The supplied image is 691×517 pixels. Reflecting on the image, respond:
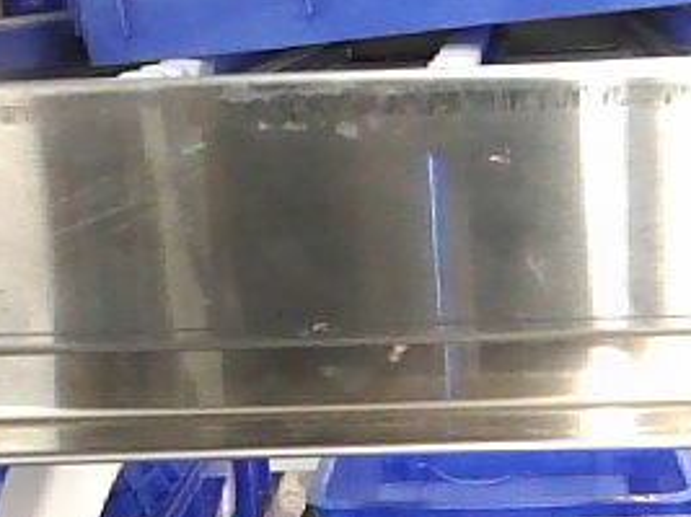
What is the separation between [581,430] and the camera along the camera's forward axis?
33.0 centimetres

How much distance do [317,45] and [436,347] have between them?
1.338 feet

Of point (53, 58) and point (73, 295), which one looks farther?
point (53, 58)

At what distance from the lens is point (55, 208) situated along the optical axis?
0.322 metres

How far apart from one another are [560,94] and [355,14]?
0.374 meters

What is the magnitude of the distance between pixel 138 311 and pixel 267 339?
0.033 m

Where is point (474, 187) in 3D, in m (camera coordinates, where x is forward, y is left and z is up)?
(0.309, -0.031, 0.017)

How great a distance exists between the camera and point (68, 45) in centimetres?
69.0

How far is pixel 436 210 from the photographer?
0.312 meters

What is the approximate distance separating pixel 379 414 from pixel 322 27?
1.206 ft

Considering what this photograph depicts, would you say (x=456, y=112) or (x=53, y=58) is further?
(x=53, y=58)

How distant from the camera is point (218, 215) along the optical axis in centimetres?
31.8

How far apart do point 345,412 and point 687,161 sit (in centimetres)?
10.8

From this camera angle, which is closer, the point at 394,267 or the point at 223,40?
the point at 394,267

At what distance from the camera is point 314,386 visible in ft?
1.092

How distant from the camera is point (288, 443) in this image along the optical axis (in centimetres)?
34.1

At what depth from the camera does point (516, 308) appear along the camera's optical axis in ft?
1.047

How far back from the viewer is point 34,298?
1.085ft

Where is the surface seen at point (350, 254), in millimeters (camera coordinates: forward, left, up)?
(319, -1, 1)

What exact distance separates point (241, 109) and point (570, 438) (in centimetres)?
11.8

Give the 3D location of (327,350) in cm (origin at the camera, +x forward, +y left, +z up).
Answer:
(32.9, 0.4, -2.4)
